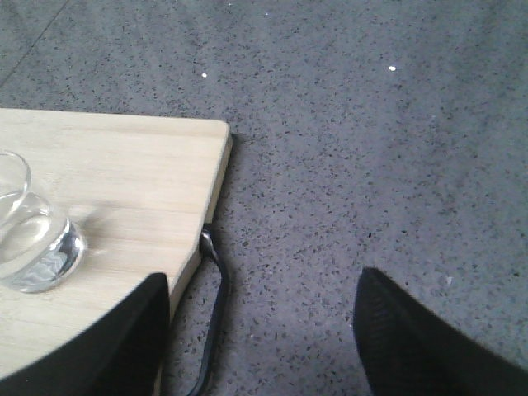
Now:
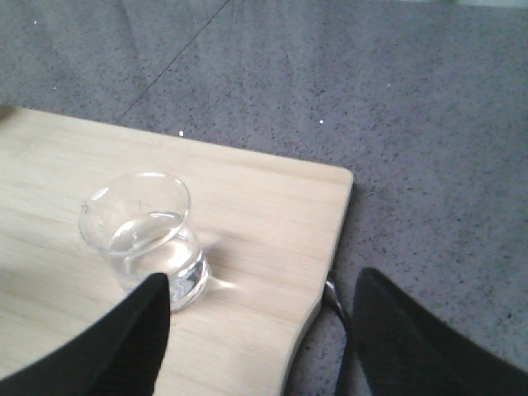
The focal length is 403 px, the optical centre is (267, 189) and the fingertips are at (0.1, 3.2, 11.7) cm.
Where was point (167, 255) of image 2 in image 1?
[33, 232]
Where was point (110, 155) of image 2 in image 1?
out of view
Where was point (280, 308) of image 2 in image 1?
[155, 266]
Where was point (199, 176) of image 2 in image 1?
[72, 149]
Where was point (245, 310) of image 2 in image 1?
[121, 274]
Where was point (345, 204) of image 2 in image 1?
[220, 156]
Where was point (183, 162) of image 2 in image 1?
[55, 136]
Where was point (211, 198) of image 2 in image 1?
[85, 169]
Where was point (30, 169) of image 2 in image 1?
out of view
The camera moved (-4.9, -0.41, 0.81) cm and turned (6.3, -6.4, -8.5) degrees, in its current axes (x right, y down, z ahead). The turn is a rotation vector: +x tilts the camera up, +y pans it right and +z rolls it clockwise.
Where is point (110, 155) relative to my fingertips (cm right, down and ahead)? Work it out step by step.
In image 1: out of view, so can't triangulate
Estimated depth ≈ 30.1 cm
Right of the camera = (x - centre x) · depth / focal length = (110 - 267) · 30.1 / 403 = -11.7 cm
Down from the camera = (y - centre y) · depth / focal length = (155 - 189) · 30.1 / 403 = -2.5 cm
Offset = (right, down, depth) - fingertips = (-11.7, -2.5, 30.1) - (0.1, 3.2, 11.7) = (-11.8, -5.7, 18.4) cm
If I closed now, would that point be between the fingertips? no
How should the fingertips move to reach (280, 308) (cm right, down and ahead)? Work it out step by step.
In image 1: (155, 266)
Lens distortion: small
With the camera's turn undone = (155, 266) rotated by (-6.3, 6.4, 8.5) degrees = (187, 296)
Disparity in x = 187 - 280 = -93 px
Pixels from centre = 187 - 267 = -80 px
Depth = (focal length · move right - pixels from centre · move ahead) / disparity = (403 · (-4.9) - (-80) · 0.81) / (-93) = (-1974.7 - (-64.8)) / (-93) = -1909.9 / (-93) = 20.5 cm
Right of the camera = (x - centre x) · depth / focal length = (280 - 267) · 20.5 / 403 = 0.7 cm
Down from the camera = (y - centre y) · depth / focal length = (308 - 189) · 20.5 / 403 = 6.1 cm
Offset = (right, down, depth) - fingertips = (0.7, 6.1, 20.5) - (0.1, 3.2, 11.7) = (0.6, 2.9, 8.8) cm
If I closed now, would that point be between the fingertips? no
